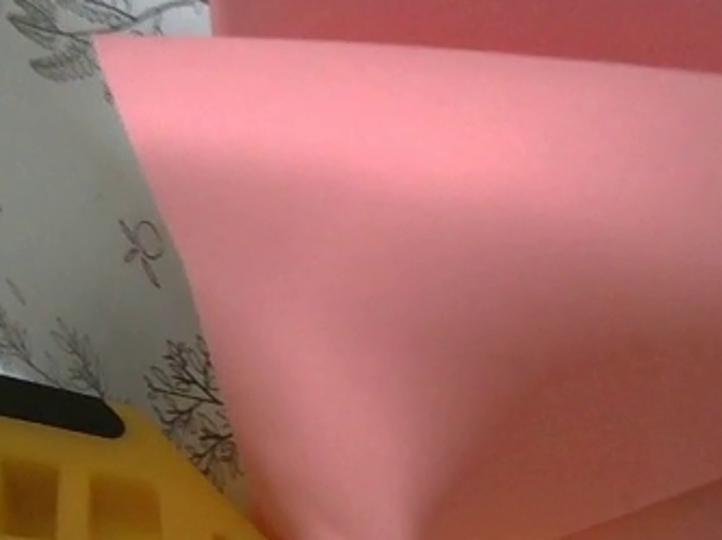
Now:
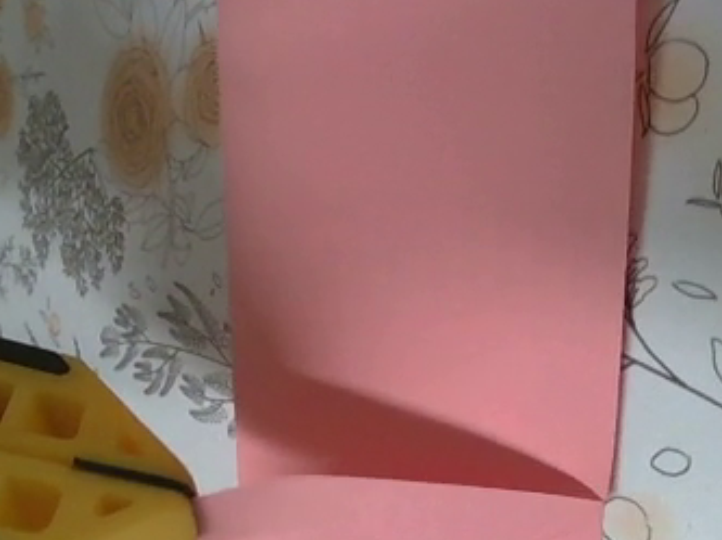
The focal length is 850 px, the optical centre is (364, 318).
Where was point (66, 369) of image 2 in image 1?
moved
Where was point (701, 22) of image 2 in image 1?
out of view
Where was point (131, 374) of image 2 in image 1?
out of view
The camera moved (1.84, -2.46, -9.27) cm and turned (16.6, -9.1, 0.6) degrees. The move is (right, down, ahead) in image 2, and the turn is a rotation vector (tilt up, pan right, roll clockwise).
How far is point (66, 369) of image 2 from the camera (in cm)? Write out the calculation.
In image 1: it moved, so can't triangulate
Depth by eye ≈ 16.8 cm
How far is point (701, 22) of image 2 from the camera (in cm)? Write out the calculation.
In image 1: out of view, so can't triangulate
Depth by eye ≈ 11.8 cm
